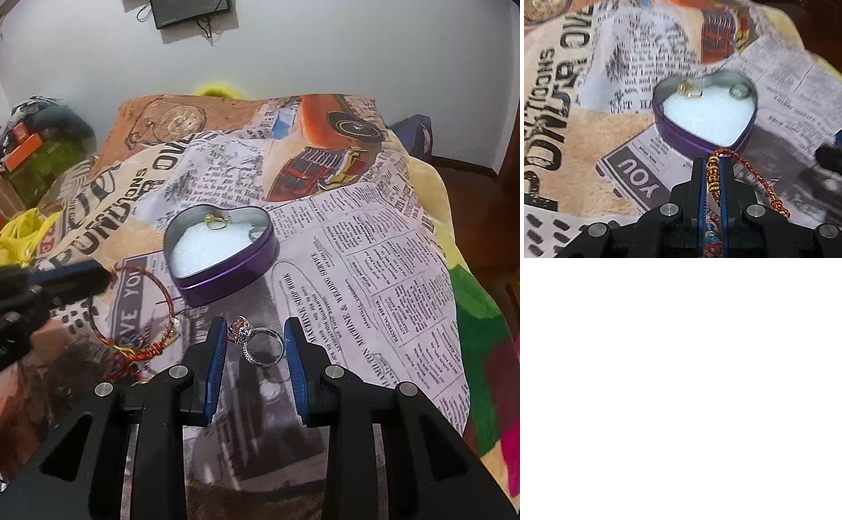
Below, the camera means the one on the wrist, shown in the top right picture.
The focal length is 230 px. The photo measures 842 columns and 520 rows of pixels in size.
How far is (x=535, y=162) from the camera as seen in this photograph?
0.154 metres

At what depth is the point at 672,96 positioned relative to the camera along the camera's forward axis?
22.6cm

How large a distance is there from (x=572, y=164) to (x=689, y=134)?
0.334ft

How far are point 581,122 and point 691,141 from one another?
0.356ft

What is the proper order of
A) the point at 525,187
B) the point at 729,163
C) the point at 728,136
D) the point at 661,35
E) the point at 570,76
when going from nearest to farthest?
1. the point at 729,163
2. the point at 525,187
3. the point at 728,136
4. the point at 570,76
5. the point at 661,35

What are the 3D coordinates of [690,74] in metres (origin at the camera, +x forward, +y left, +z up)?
(0.280, -0.009, 0.066)

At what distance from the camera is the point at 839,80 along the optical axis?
0.285 meters

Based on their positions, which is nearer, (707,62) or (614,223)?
(614,223)

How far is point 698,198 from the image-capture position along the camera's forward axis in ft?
0.293

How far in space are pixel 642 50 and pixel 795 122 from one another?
0.196 metres

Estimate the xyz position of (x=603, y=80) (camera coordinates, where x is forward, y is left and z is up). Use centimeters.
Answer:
(23.3, 8.5, 4.9)

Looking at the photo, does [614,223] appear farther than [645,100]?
No

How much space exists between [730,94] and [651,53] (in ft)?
0.364

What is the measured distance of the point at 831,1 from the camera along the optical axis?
142.2 cm

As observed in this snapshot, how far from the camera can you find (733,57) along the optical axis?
0.954 feet

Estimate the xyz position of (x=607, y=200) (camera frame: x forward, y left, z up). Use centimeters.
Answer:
(17.0, 5.9, -5.6)

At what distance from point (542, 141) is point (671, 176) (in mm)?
114

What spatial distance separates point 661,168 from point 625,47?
157mm

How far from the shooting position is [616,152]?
0.674 feet

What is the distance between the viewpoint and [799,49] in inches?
13.50

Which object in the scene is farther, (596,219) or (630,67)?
(630,67)

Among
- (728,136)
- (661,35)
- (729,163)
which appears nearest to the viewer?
(729,163)

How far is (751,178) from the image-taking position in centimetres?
18.9
